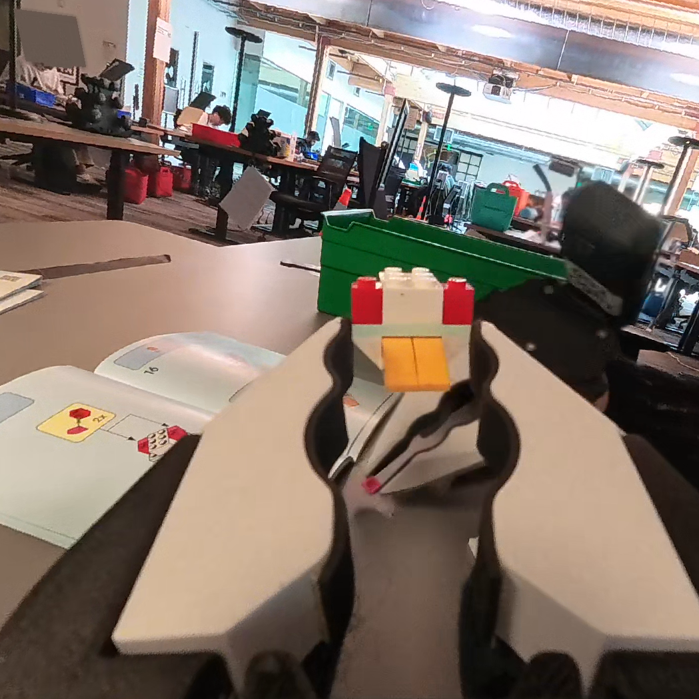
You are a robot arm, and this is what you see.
Question: Depth reading at the spot at pixel [268, 363]?
(a) 41.6 cm
(b) 79.2 cm
Answer: a

Question: How distant is the spot at pixel [221, 368] from the spot at pixel [406, 698]?
(a) 12.3 cm
(b) 6.1 cm
(c) 50.7 cm
(d) 25.0 cm
Answer: d

Question: What's the distance to the spot at pixel [221, 368] from the camera position?
(a) 63.2 cm
(b) 106.8 cm
(c) 37.5 cm
Answer: c

Question: Which is more close to camera, the spot at pixel [360, 284] or the spot at pixel [378, 560]?
(a) the spot at pixel [360, 284]
(b) the spot at pixel [378, 560]
Answer: a

Question: Tell me how far into the scene the spot at pixel [282, 511] sits, measured from the camera.
(a) 8.0 cm
(b) 11.9 cm
Answer: a

Question: Tell me the distance between the camera and the spot at pixel [406, 698].
(a) 29.5 cm
(b) 51.1 cm
(c) 17.0 cm
(d) 88.6 cm
Answer: c

Question: I want to know how far the spot at pixel [378, 560] is from the spot at pixel [125, 365].
(a) 12.8 cm
(b) 20.9 cm
(c) 56.0 cm
(d) 34.2 cm
Answer: b

